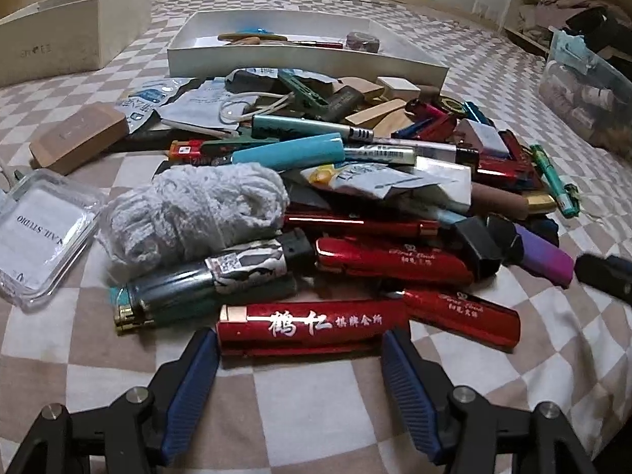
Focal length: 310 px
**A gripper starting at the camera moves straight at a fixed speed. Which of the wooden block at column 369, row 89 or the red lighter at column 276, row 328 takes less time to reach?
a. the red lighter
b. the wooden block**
a

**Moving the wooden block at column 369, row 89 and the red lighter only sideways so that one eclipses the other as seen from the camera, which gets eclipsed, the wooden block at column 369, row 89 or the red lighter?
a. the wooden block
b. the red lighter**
a

